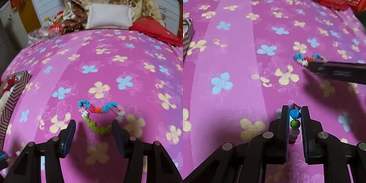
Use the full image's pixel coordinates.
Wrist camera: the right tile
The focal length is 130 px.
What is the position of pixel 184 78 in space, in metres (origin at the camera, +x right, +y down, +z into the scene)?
(-0.154, -0.018, 0.185)

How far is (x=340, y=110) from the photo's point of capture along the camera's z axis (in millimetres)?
229

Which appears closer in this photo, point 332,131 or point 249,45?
point 332,131

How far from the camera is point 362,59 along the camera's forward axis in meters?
0.370

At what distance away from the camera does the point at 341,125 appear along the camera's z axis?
8.32 inches

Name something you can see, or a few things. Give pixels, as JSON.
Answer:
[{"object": "beaded string", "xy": [295, 117]}]

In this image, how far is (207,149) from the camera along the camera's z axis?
5.71 inches

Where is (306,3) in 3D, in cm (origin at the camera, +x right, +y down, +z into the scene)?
(13.9, -41.6, 51.6)

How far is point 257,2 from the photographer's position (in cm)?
38.7

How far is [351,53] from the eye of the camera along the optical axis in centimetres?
36.5

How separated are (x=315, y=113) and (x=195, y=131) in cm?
18.9

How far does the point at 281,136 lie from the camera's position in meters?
0.083

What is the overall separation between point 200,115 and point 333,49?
1.191ft

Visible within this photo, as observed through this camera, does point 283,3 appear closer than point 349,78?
No

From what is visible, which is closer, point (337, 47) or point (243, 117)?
point (243, 117)

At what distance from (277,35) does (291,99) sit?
0.577 feet

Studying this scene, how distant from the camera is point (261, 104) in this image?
20.0 centimetres
